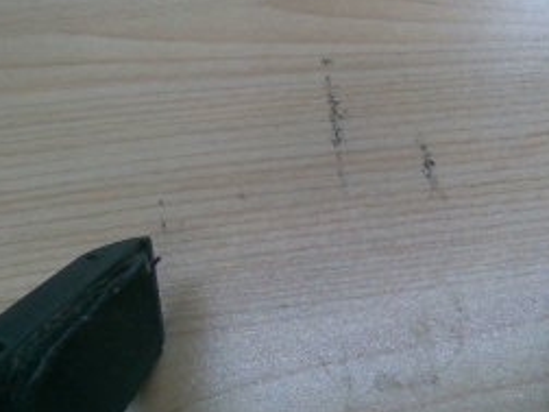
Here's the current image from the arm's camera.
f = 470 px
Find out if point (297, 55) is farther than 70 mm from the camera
yes
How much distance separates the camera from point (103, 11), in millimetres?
around 153 mm
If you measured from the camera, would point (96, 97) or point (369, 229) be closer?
point (369, 229)
